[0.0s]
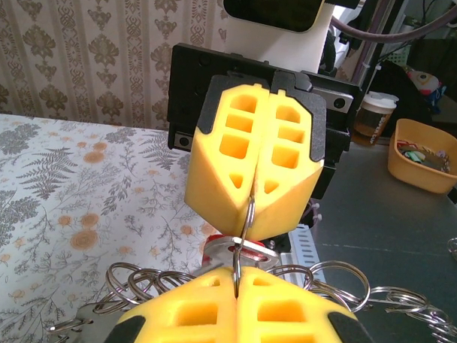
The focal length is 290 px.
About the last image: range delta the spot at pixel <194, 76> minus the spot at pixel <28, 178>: -0.397m
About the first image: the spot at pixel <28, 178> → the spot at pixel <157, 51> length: 0.384m
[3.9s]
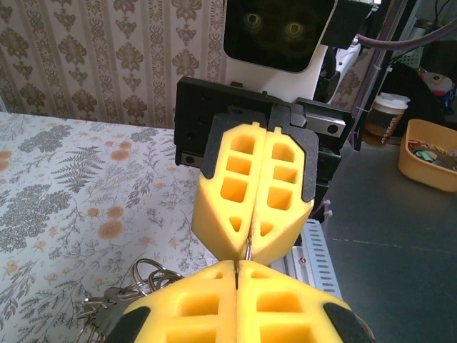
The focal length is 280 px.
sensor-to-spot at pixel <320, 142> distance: 0.168m
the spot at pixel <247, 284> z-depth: 0.073m
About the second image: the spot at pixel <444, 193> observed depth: 0.660m
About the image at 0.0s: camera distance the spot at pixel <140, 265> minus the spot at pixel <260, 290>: 0.368m
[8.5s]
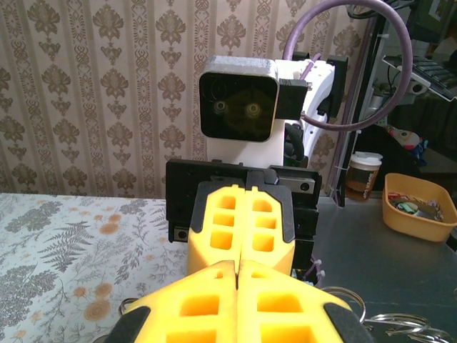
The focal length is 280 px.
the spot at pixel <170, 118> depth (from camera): 0.735m
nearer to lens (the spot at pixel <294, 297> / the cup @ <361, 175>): The spot at pixel <294, 297>
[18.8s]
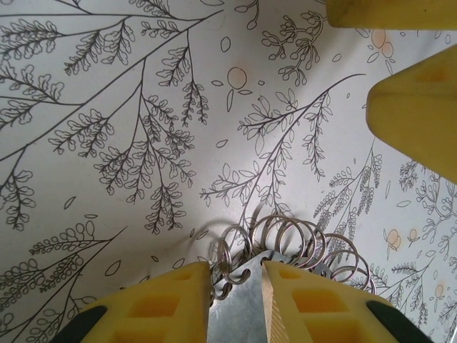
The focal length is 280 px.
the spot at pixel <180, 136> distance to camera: 0.106m
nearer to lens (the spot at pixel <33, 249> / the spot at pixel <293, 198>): The spot at pixel <33, 249>
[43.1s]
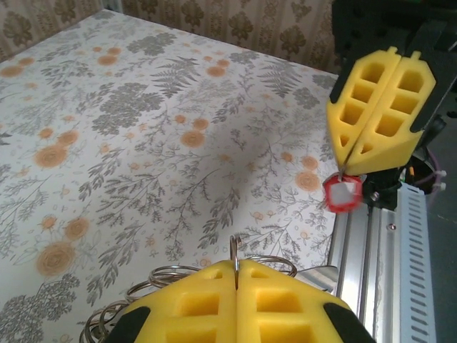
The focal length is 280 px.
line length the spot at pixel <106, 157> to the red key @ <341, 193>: 0.380m
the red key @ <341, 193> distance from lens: 0.160m
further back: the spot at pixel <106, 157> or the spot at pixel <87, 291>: The spot at pixel <106, 157>
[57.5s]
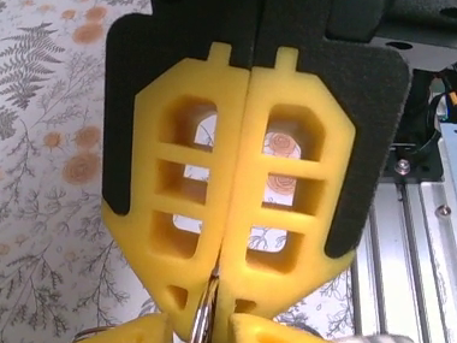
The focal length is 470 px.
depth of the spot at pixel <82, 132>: 0.491m
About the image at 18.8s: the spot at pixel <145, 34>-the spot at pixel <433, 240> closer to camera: The spot at pixel <145, 34>
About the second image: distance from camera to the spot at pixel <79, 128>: 0.708m
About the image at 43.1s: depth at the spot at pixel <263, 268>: 0.083m
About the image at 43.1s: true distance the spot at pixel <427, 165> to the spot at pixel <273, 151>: 0.275m
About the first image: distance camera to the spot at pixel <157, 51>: 0.680m
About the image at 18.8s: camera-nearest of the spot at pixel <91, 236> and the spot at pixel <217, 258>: The spot at pixel <91, 236>
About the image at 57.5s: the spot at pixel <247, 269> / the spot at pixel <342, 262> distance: 0.019m
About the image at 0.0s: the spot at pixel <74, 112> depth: 0.777m
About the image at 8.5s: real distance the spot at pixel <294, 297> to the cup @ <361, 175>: 0.816m
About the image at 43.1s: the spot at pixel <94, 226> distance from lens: 0.361m
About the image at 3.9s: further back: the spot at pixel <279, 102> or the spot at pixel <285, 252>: The spot at pixel <279, 102>
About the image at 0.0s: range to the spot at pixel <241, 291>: 0.073m
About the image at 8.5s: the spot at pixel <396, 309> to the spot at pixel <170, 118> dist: 0.647m
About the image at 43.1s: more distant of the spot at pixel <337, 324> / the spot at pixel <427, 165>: The spot at pixel <427, 165>
